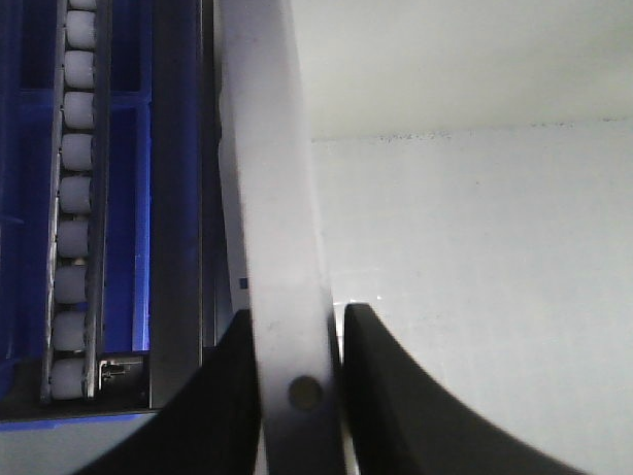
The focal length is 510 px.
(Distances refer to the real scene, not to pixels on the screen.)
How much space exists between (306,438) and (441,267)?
26.0 cm

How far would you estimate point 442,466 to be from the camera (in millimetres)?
64

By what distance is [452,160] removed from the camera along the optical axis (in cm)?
34.7

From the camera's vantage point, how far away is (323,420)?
0.291 ft

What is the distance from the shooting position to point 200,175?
358 mm

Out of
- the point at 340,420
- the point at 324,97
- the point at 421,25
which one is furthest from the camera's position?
the point at 324,97

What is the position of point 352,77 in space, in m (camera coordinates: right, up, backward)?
(0.018, 0.082, -0.259)

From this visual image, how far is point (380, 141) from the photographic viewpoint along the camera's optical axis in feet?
1.11

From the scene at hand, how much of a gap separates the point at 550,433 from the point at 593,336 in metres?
0.07

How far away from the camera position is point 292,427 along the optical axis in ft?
0.29

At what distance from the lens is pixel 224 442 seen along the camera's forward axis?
0.229 feet

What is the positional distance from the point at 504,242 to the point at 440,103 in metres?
0.11

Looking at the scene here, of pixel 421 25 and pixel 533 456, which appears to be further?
pixel 421 25

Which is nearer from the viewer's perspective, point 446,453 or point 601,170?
point 446,453

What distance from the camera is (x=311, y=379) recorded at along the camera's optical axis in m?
0.09

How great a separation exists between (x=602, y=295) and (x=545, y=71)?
0.16 meters

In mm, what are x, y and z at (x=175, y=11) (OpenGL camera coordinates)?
(-110, 177, -392)

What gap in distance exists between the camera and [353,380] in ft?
0.35

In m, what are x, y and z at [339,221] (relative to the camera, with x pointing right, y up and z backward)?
(0.015, 0.011, -0.334)

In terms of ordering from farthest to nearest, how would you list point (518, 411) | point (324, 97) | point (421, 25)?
point (518, 411) → point (324, 97) → point (421, 25)

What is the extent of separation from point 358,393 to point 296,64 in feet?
0.22

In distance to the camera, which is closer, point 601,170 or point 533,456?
point 533,456

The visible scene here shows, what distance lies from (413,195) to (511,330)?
10.6cm
